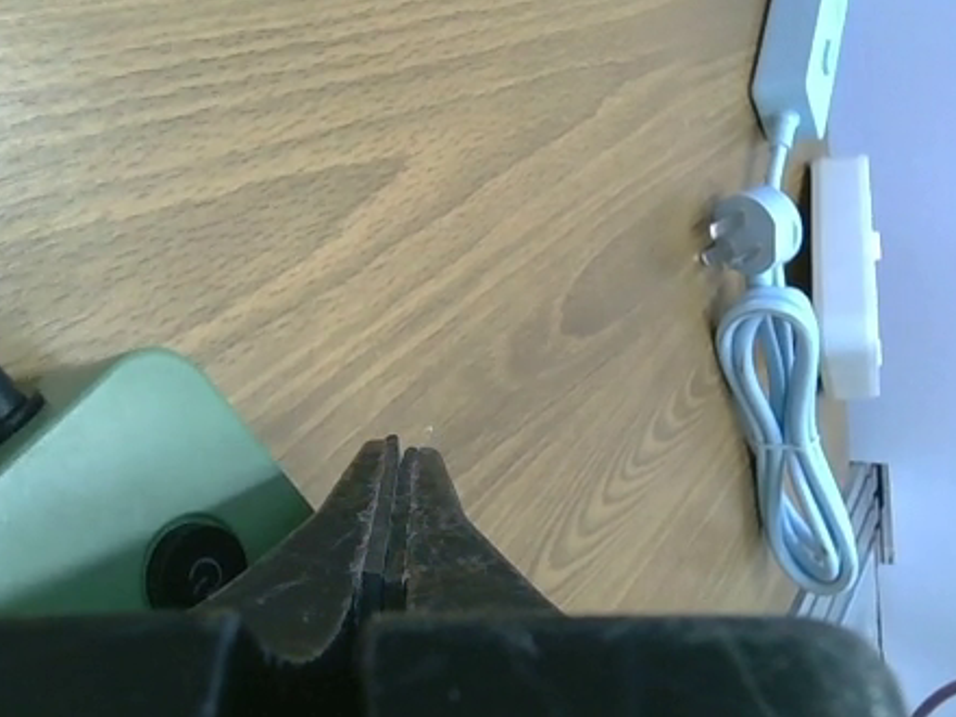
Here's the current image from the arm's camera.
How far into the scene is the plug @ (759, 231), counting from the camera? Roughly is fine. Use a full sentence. The range from the camera to the plug @ (759, 231) is 36 cm.
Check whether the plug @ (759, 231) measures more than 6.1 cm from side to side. No
